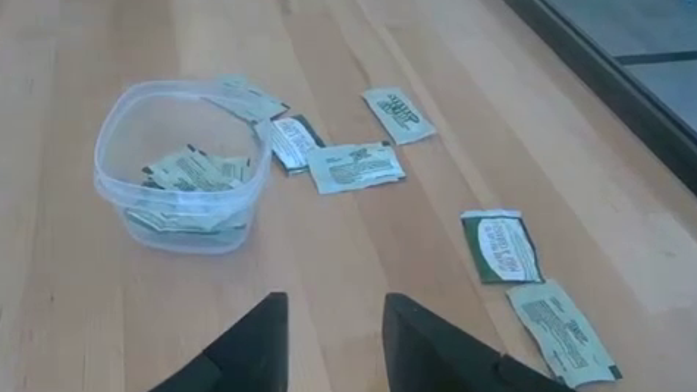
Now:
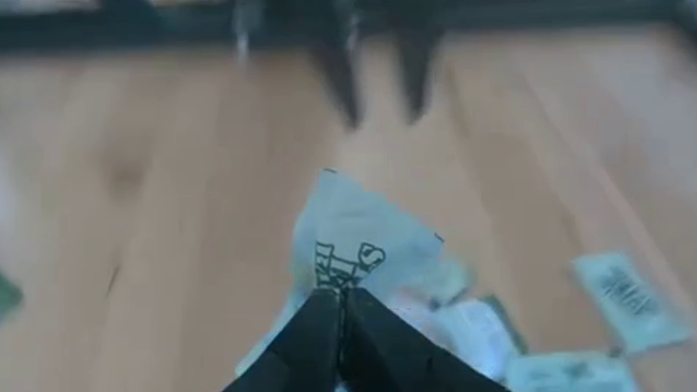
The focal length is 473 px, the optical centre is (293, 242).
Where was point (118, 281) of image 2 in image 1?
out of view
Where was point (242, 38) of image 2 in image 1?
out of view
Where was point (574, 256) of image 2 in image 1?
[363, 90]
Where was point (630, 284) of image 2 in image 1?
[402, 105]
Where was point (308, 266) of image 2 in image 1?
moved
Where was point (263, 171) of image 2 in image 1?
[108, 39]
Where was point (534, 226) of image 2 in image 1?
[336, 72]
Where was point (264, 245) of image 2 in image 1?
[111, 92]
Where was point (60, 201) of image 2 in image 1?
out of view
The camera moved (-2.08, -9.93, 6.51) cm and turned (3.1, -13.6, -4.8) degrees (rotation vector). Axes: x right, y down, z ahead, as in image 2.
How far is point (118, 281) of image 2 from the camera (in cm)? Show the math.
Match in image 1: out of view, so can't triangulate
Depth by eye ≈ 29.1 cm
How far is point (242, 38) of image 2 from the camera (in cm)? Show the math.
Match in image 1: out of view, so can't triangulate
Depth by eye ≈ 47.1 cm
